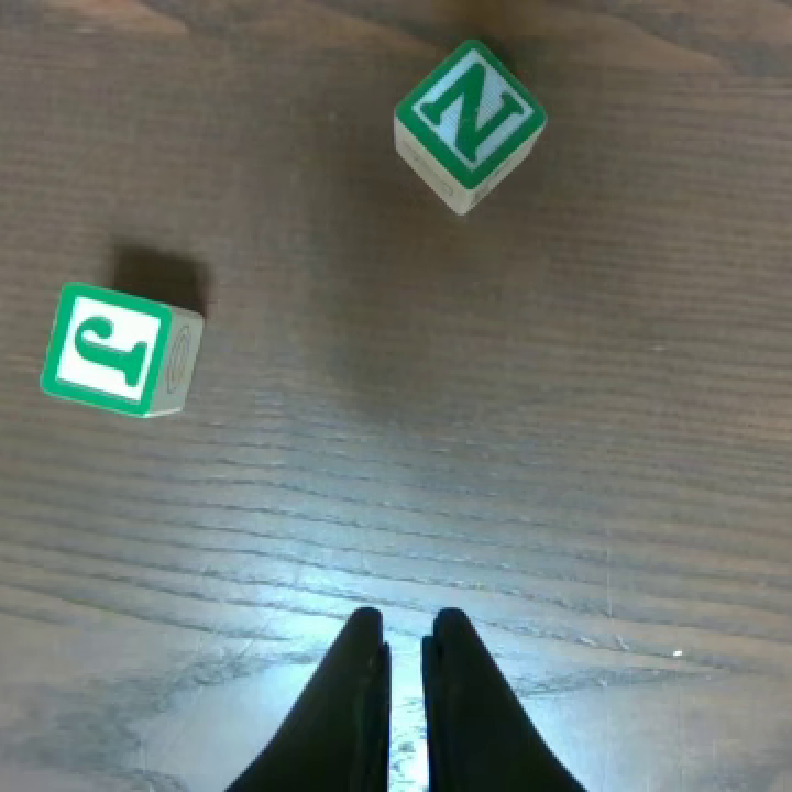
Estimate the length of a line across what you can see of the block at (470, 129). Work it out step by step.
Actual size ≈ 3.1 cm
Edge pixels: (423, 82), (511, 170)
Size in the image = √((511 − 423)² + (170 − 82)²) = 124 px
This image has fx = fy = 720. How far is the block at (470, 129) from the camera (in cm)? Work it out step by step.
Depth = focal length × actual size ÷ size in the image = 720 × 3.1 ÷ 124 = 18.0 cm
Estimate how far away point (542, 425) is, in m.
0.216
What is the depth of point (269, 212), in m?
0.214
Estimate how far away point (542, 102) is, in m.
0.212
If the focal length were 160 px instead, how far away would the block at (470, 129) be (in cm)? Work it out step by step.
Depth = focal length × actual size ÷ size in the image = 160 × 3.1 ÷ 124 = 4.0 cm
